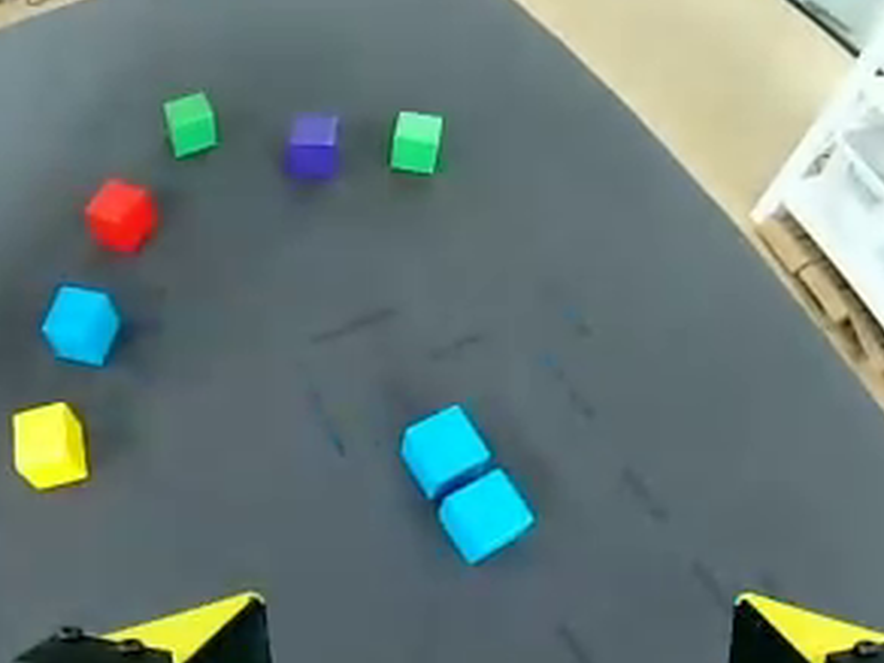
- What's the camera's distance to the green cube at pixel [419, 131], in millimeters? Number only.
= 403
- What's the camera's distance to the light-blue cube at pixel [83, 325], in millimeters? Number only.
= 277
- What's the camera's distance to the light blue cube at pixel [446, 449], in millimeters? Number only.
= 299
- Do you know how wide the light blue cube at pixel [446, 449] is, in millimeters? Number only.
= 36
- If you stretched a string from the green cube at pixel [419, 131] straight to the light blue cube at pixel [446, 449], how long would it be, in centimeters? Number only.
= 22.7
